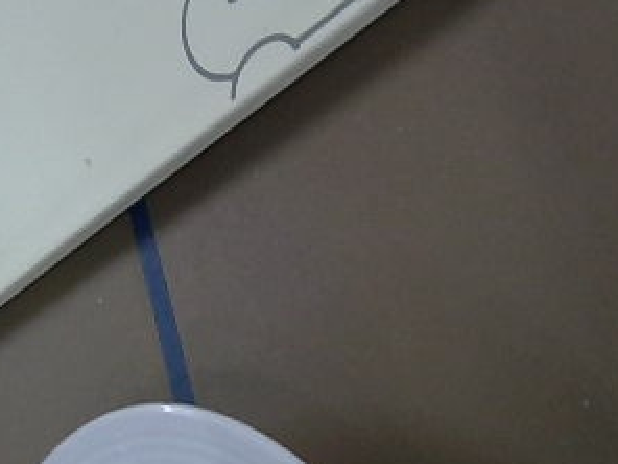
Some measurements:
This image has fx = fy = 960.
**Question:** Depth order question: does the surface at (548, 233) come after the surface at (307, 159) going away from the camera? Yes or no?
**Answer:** no

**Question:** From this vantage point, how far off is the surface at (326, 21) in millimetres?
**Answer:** 281

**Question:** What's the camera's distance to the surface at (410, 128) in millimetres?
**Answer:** 260

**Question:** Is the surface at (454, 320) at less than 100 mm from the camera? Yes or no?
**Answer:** no

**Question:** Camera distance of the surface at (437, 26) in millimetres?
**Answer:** 257

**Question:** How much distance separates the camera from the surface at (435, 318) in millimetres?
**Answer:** 250

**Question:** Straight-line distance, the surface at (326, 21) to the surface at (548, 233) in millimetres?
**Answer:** 94

